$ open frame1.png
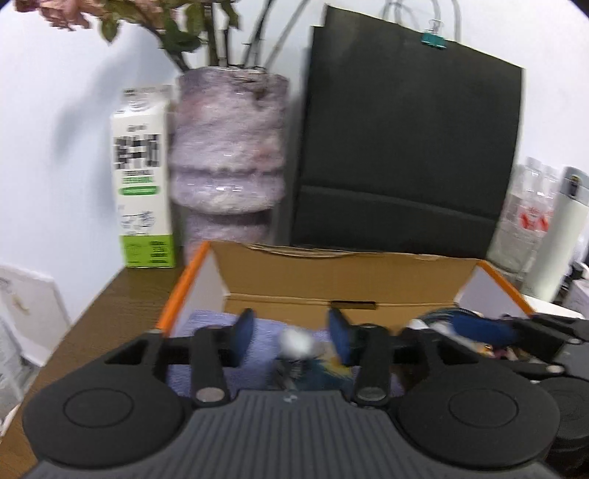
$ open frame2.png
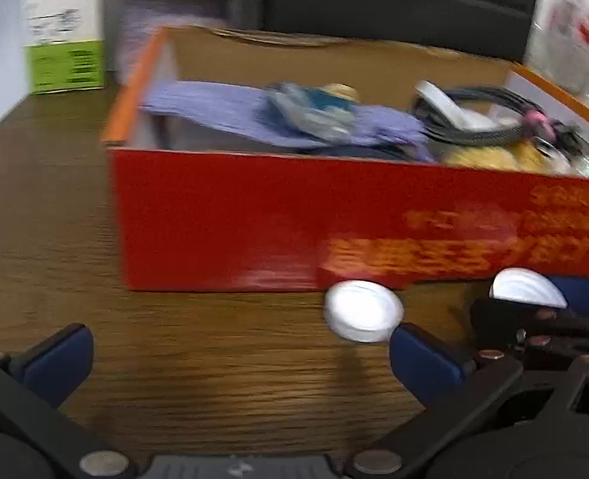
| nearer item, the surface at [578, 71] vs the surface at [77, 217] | the surface at [77, 217] |
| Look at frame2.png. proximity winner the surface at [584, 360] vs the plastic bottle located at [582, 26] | the surface at [584, 360] |
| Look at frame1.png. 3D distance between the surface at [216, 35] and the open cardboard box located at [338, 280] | 282 millimetres |
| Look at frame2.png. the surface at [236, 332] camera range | 190 millimetres |
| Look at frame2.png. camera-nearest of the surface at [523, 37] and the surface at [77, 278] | the surface at [77, 278] |
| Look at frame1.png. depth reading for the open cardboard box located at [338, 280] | 295 millimetres |
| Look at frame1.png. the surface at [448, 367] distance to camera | 65 millimetres |
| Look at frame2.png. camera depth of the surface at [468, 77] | 396 millimetres |
